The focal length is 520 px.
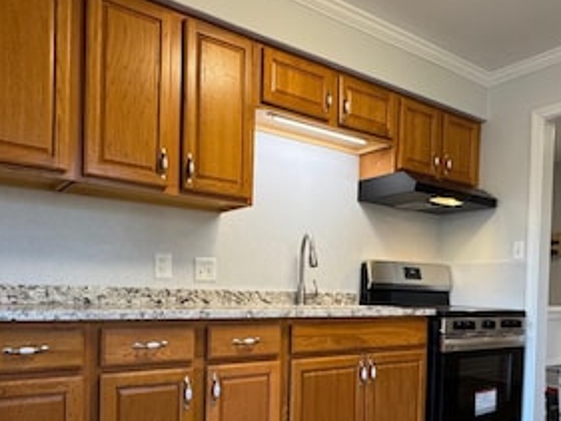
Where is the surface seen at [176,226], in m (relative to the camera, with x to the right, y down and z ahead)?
(-0.48, 0.10, 2.54)

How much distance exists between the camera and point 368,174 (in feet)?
10.6

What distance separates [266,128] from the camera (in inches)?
114

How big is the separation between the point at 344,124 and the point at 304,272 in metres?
0.81

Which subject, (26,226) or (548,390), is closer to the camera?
(26,226)

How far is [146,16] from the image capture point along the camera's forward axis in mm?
2293

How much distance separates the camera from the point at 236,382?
1999mm

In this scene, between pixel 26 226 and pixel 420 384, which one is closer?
pixel 26 226

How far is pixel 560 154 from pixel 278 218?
3.84 meters

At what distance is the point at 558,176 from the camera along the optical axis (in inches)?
224

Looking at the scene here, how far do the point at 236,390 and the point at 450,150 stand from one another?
6.96 feet

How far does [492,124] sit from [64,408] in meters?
3.04

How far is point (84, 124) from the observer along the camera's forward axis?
209cm

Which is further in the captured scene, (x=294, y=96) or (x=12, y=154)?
(x=294, y=96)

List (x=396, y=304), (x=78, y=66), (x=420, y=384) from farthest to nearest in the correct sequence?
1. (x=396, y=304)
2. (x=420, y=384)
3. (x=78, y=66)

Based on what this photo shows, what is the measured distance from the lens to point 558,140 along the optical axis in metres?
4.86

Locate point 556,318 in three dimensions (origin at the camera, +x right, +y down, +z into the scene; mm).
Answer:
(1851, 730, 3325)

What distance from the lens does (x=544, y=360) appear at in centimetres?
308

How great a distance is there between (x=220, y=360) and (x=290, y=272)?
0.97 m

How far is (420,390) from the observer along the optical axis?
8.53 feet

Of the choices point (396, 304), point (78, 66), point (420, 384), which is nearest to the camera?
point (78, 66)

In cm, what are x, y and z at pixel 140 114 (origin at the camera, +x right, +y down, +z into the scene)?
(-54, -35, 222)

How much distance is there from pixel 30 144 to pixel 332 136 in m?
1.58
